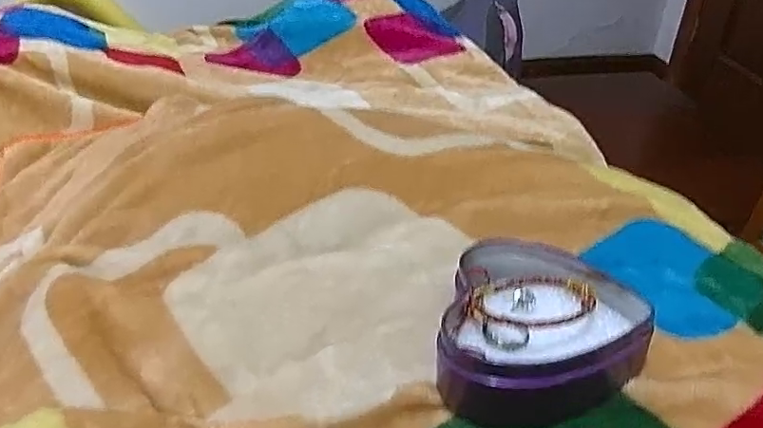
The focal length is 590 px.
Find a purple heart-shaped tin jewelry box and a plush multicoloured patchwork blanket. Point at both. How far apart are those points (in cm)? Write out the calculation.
Purple heart-shaped tin jewelry box: pixel (543, 344), depth ≈ 25.6 cm
Plush multicoloured patchwork blanket: pixel (232, 296), depth ≈ 29.6 cm
Gap across the image ≈ 15.9 cm
Depth gap = 29.6 - 25.6 = 4.0 cm
Distance = √(gap across the image² + depth gap²) = √(15.9² + 4.0²) = 16.4 cm
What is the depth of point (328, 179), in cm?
36.1
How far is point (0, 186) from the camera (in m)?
0.399
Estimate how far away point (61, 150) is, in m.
0.428
